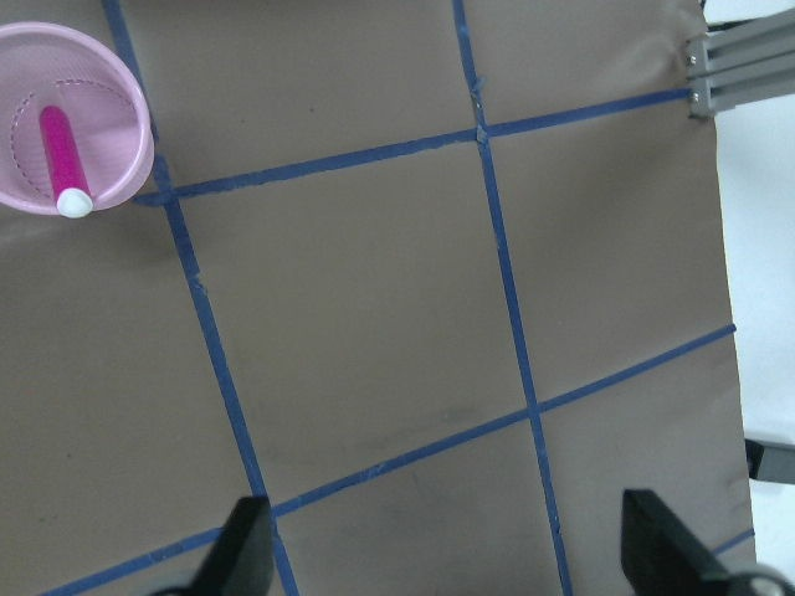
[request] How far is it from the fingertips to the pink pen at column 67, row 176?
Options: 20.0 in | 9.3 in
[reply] 9.3 in
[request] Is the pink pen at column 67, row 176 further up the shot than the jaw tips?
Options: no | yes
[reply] yes
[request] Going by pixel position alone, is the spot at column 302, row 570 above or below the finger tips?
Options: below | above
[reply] below
